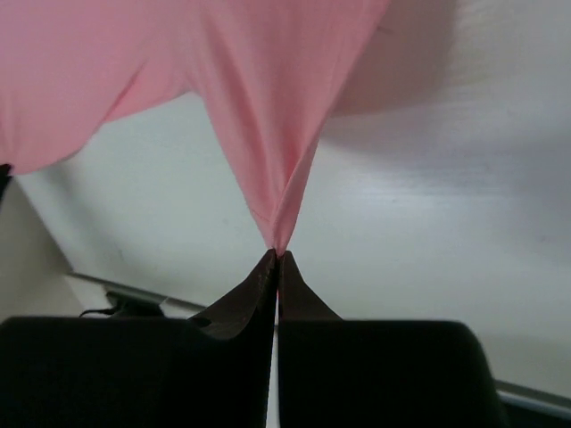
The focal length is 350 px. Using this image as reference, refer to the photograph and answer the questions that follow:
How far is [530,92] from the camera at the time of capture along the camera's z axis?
0.157 meters

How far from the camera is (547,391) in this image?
0.754ft

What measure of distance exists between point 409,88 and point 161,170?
0.257 meters

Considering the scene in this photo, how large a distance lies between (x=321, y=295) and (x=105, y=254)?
0.416 metres

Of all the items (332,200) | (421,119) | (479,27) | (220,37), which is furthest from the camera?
(332,200)

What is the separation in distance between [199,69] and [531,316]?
0.265 meters

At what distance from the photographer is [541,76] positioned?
0.498 feet

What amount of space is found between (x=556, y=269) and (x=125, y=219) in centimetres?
45.1

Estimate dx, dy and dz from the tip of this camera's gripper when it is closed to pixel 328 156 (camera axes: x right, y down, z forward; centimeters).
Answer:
(2.9, -5.6, 8.4)

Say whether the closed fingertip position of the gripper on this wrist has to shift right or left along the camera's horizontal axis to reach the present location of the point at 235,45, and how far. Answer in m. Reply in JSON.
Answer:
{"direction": "left", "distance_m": 0.029}

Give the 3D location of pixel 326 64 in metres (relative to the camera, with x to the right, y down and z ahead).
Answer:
(0.018, -0.081, 0.193)

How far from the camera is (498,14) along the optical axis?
0.490ft

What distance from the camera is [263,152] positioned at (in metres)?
0.220

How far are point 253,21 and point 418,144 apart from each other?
0.117m

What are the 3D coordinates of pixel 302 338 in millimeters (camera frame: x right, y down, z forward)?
(1, 12, 33)

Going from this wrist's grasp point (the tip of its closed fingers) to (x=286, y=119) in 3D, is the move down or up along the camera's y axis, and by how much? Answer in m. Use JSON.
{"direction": "up", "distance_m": 0.073}

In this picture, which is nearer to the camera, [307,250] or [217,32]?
[217,32]

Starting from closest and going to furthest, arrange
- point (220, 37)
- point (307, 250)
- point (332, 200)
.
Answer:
point (220, 37) → point (332, 200) → point (307, 250)

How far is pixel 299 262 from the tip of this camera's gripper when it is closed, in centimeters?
15.8

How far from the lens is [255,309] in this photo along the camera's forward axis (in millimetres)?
84

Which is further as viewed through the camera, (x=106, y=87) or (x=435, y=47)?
(x=106, y=87)

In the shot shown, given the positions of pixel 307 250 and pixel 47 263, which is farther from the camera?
pixel 47 263

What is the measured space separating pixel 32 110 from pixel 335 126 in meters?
0.409

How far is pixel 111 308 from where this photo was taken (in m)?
0.659

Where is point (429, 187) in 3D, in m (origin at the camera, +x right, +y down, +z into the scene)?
(0.080, -0.014, 0.205)

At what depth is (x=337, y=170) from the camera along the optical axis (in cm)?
23.5

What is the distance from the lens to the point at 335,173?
23.7 cm
